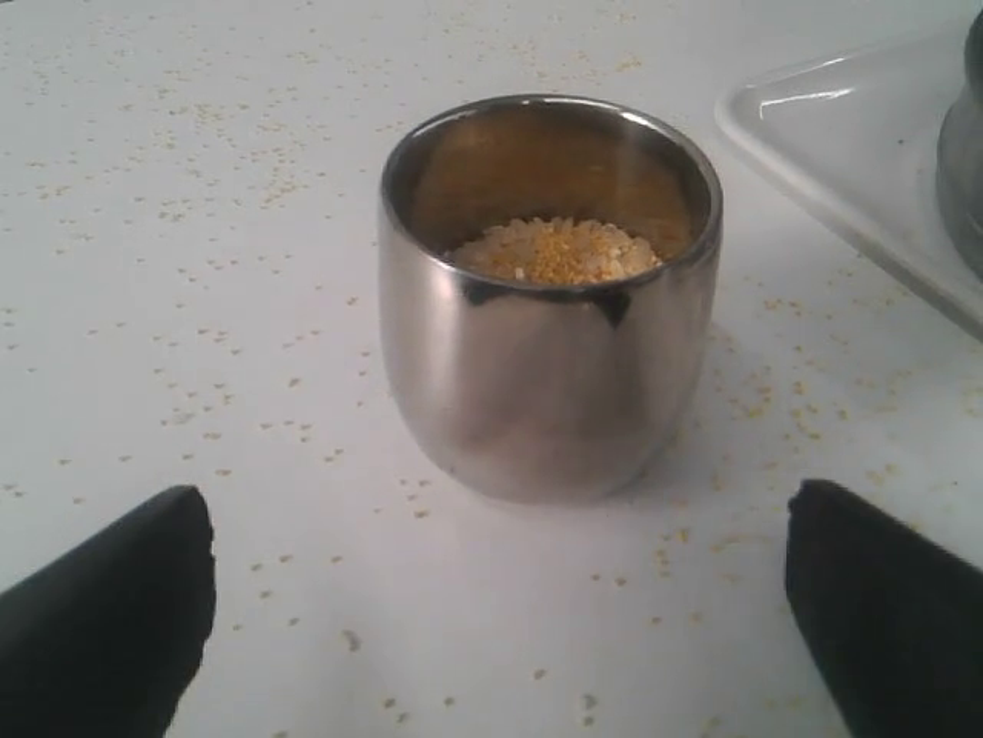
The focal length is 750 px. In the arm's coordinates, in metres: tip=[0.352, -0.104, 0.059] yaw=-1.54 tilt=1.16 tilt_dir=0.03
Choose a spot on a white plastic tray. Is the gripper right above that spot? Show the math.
White plastic tray: pixel (840, 126)
Spot straight below the gripper: (491, 679)
Error right in the picture: about 0.139 m
Error up in the picture: about 0.214 m
Picture right, in the arm's axes = (cos(yaw), sin(yaw)) = (cos(-1.54), sin(-1.54)) = (0.031, -1.000)
Picture up, in the arm's axes = (-sin(yaw), cos(yaw)) = (1.000, 0.031)
Move = error right * picture right + error up * picture up = 0.139 * (0.031, -1.000) + 0.214 * (1.000, 0.031) = (0.218, -0.132) m
New position = tip + move = (0.352, -0.104) + (0.218, -0.132) = (0.570, -0.236) m
Length of the move = sqrt(0.218^2 + (-0.132)^2) = 0.255 m
Lined up (within 0.02 m)? 0.255 >= 0.02, so no
